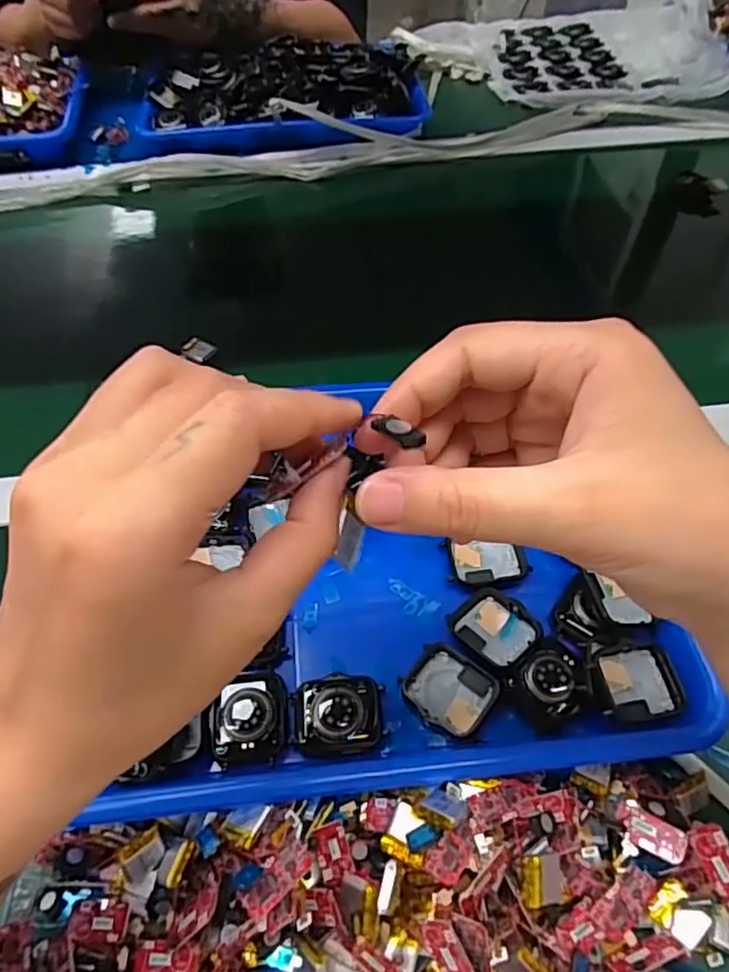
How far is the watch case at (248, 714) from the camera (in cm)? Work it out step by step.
Endpoints: (247, 673), (247, 764)
Actual size ≈ 4.5 cm
Apparent size = 764 - 673 = 91 px
Focal length ≈ 620 px
Distance = focal length · actual size / apparent size = 620 · 4.5 / 91 = 30.7 cm
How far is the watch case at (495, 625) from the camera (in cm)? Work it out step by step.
Endpoints: (468, 600), (524, 656)
Actual size ≈ 4.2 cm
Apparent size = √((524 - 468)² + (656 - 600)²) = 79 px
Distance = focal length · actual size / apparent size = 620 · 4.2 / 79 = 33.0 cm
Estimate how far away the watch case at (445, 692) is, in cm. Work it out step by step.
Endpoints: (411, 670), (484, 720)
Actual size ≈ 4.4 cm
Apparent size = √((484 - 411)² + (720 - 670)²) = 88 px
Distance = focal length · actual size / apparent size = 620 · 4.4 / 88 = 31.0 cm
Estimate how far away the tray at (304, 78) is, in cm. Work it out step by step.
Endpoints: (139, 116), (423, 90)
Actual size ≈ 33.2 cm
Apparent size = √((423 - 139)² + (116 - 90)²) = 285 px
Distance = focal length · actual size / apparent size = 620 · 33.2 / 285 = 72.2 cm
